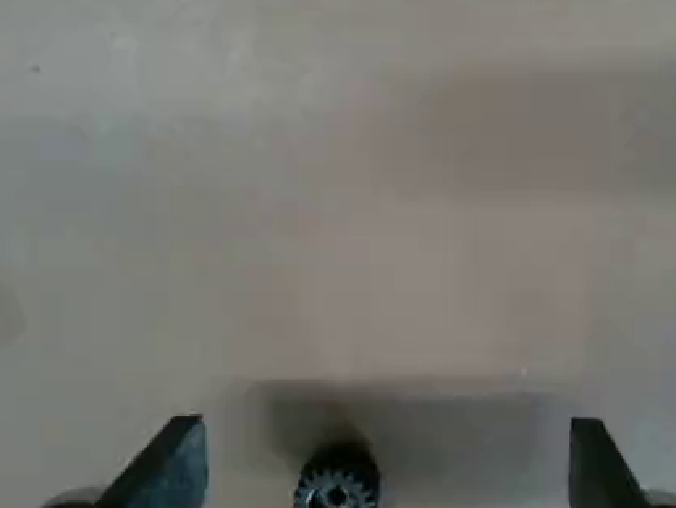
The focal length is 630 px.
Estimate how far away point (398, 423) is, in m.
0.166
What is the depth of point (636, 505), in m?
0.104
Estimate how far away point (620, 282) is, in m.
0.153
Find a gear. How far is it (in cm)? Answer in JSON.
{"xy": [337, 489], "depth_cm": 16.3}
